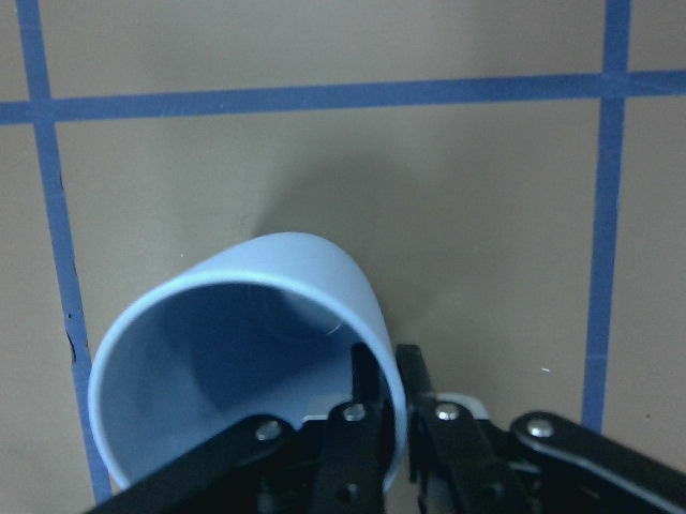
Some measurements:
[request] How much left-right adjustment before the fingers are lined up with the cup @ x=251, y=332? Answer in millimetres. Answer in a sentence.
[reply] With respect to the gripper tips, the lateral displacement of the cup @ x=251, y=332 is 56 mm left.
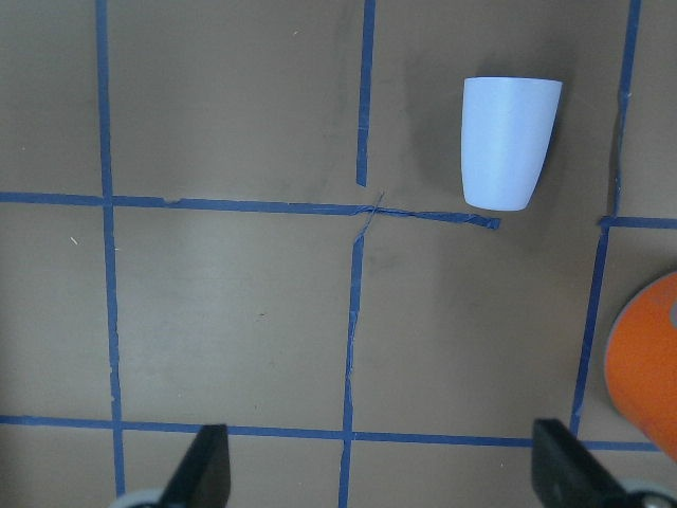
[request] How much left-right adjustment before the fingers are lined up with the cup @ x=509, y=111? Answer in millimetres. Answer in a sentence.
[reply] With respect to the gripper tips, the lateral displacement of the cup @ x=509, y=111 is 119 mm right.
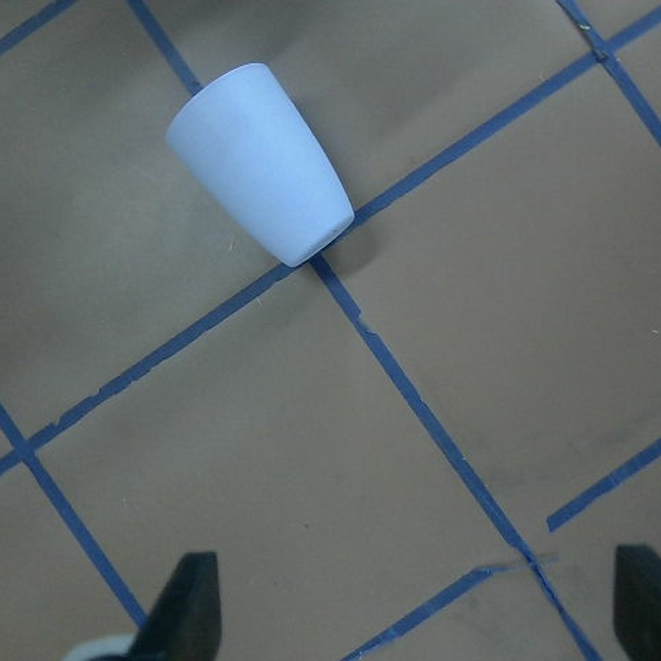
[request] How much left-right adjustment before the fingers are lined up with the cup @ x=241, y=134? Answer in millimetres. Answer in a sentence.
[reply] With respect to the gripper tips, the lateral displacement of the cup @ x=241, y=134 is 85 mm left.
